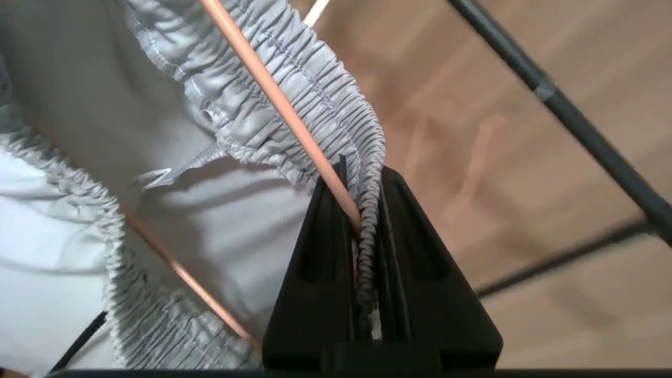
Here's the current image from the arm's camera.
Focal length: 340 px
Estimate the distance from the camera to the spot at 553,48.
Answer:
about 0.560 metres
Depth to the spot at 585,76, please.
Answer:
about 0.565 metres
I'd like the distance from the camera to the spot at 462,137.
Answer:
about 0.704 metres
Give me the range from the camera to the spot at 565,210.
Answer:
about 0.688 metres
Judge whether the spot at 354,33 lies more than 0.33 metres away from the camera.
Answer:
yes
i need the depth for the spot at 605,350
Answer:
about 0.815 metres
I'd like to know the distance between the spot at 354,33 and the spot at 553,48.
Answer:
about 0.362 metres
